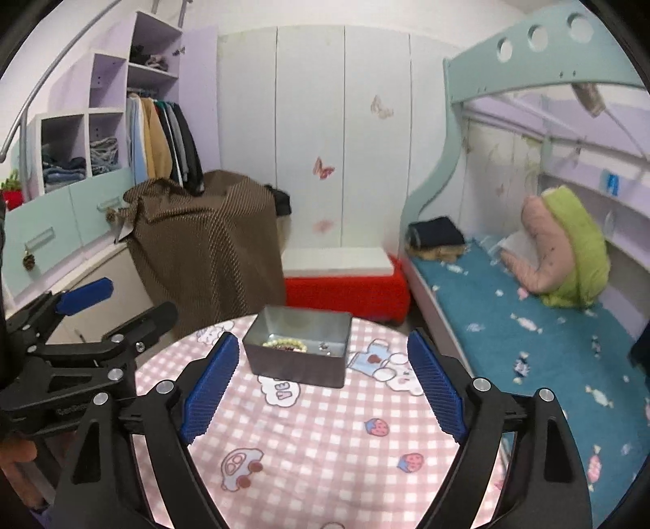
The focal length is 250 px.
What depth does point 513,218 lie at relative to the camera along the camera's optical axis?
1.42m

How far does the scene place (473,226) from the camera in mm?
1487

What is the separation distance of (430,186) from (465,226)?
394 millimetres

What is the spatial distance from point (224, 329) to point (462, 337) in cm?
77.6

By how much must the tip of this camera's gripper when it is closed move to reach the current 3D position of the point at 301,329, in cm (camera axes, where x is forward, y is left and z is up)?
(28.2, 3.3, -6.1)

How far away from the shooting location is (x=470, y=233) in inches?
59.38

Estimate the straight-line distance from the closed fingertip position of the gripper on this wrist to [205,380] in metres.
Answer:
0.07

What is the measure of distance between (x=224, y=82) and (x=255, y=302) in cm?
131.1

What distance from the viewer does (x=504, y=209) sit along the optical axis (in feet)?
4.60

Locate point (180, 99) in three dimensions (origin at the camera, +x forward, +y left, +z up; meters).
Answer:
(1.075, 0.845, 1.027)

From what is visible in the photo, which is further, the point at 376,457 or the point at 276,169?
the point at 276,169

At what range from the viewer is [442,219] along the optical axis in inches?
53.17

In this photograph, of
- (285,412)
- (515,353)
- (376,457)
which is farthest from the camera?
(515,353)

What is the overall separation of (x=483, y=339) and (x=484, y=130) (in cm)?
131.7

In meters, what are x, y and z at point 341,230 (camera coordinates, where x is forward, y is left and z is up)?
(1.566, -0.133, 0.251)

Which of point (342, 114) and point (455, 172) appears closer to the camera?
point (342, 114)

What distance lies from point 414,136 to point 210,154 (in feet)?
4.00

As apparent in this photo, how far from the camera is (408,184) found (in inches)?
55.44

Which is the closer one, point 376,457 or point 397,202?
point 376,457

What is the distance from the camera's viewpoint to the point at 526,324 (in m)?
0.77

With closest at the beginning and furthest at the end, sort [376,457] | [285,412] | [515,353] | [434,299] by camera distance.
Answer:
[376,457] < [285,412] < [515,353] < [434,299]

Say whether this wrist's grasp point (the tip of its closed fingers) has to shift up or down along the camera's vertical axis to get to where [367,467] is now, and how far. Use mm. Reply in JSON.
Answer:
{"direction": "down", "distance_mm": 187}

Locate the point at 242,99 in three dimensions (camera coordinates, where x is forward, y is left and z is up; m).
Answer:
(1.186, 0.465, 1.017)

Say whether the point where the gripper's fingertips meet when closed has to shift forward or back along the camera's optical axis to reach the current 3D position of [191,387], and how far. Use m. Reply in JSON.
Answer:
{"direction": "back", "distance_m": 0.055}

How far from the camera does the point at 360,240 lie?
1590 millimetres

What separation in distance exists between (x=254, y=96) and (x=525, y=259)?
1.79 meters

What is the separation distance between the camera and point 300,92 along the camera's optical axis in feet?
3.86
